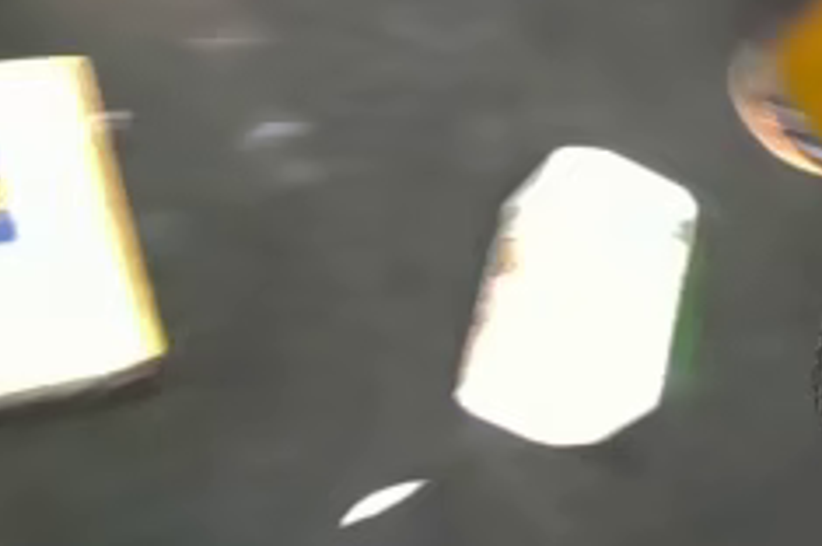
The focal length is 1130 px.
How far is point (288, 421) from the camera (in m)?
0.33
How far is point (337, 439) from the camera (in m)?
0.33
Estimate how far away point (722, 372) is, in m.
0.39
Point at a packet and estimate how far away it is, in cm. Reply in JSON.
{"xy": [585, 288], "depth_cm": 33.1}
